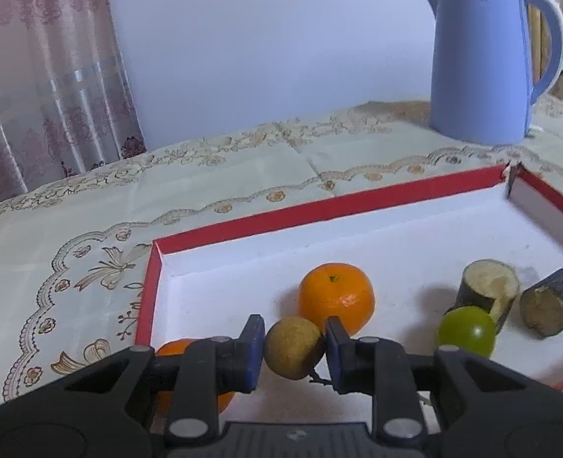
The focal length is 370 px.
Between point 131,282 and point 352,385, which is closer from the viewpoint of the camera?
point 352,385

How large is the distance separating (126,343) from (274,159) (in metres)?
0.294

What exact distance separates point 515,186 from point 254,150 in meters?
0.323

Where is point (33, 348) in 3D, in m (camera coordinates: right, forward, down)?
(-0.190, 0.220, 0.089)

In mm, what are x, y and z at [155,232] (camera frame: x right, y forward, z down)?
(-121, 336, 3)

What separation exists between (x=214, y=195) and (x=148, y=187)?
4.05 inches

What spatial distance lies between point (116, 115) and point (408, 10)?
1007 mm

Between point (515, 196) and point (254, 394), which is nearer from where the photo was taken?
point (254, 394)

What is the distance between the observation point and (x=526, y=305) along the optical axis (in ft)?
0.584

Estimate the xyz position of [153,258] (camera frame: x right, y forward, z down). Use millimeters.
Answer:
(-89, 244, 20)

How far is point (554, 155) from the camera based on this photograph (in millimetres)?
376

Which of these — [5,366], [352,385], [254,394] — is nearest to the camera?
[352,385]

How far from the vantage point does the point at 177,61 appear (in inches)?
41.87

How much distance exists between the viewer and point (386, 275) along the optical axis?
24.1cm

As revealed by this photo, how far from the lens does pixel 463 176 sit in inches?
11.09

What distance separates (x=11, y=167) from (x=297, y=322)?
3.011ft

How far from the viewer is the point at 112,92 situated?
1.116 m

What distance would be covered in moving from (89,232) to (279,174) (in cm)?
22.0

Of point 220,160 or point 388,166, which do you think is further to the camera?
point 220,160

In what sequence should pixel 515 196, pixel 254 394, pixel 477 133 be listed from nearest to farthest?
pixel 254 394 → pixel 515 196 → pixel 477 133

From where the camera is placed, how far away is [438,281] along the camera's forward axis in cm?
22.8

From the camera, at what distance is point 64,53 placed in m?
0.886

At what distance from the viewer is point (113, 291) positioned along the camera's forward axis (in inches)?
10.54
